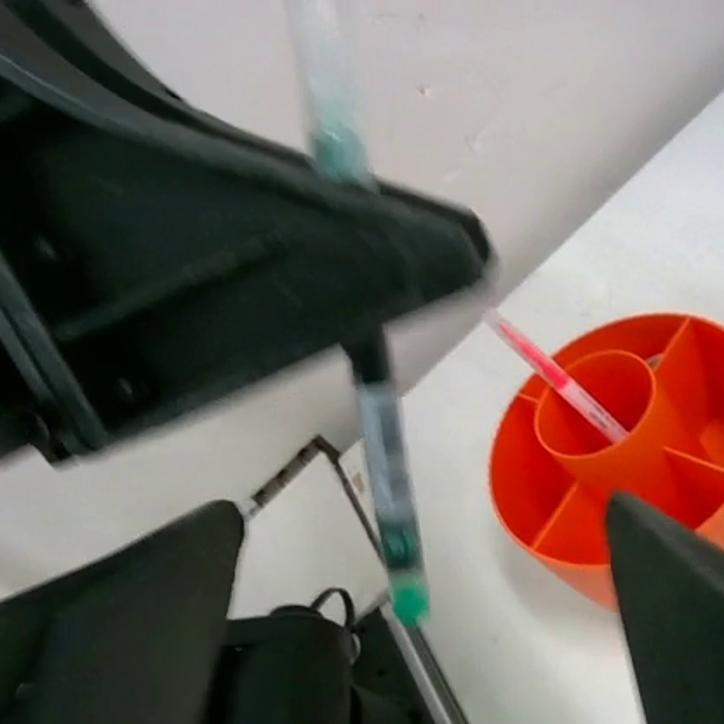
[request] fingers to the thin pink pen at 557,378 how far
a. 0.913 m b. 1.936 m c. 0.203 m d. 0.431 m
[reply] c
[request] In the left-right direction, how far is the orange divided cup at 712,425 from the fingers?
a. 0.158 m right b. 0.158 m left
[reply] a
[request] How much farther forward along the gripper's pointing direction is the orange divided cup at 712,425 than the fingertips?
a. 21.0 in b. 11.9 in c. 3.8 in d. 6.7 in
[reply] d
